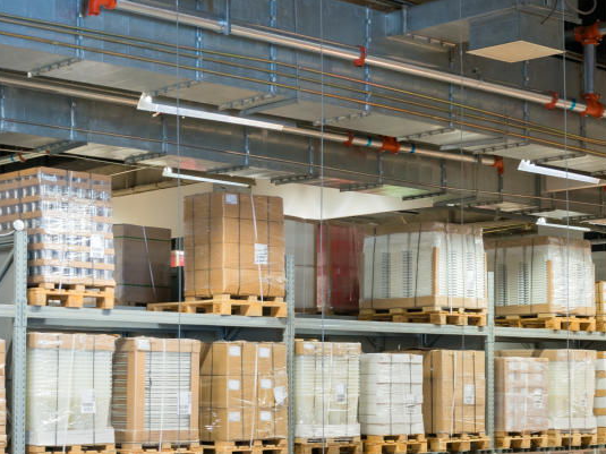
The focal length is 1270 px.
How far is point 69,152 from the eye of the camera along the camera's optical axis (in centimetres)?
992

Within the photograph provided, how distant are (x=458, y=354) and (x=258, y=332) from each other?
1888 mm

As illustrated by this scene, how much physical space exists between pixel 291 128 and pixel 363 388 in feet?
7.09

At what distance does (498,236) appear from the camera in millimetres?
17074

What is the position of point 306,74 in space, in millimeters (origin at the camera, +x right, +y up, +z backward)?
(22, 1120, -9445)

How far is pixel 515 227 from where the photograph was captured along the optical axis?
16886mm

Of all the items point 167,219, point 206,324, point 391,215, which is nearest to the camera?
point 206,324

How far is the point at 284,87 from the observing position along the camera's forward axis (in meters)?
9.25

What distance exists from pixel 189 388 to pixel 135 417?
50 cm

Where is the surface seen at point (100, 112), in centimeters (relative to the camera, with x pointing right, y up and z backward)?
(-155, 87, -975)

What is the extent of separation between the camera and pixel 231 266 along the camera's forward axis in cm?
926

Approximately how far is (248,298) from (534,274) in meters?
3.67

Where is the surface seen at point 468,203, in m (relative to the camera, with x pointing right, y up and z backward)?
(1.70, 0.24, -13.26)

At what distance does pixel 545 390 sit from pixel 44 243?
5158 mm

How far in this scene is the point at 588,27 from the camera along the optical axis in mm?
11678

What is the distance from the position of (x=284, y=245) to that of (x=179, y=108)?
1.74 m

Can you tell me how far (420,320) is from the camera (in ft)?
35.9

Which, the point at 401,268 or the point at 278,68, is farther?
the point at 401,268

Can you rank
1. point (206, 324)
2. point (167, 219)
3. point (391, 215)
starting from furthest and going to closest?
point (167, 219) > point (391, 215) > point (206, 324)

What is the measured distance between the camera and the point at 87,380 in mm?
8208

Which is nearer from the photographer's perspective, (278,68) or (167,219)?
(278,68)

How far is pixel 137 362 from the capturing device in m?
8.49
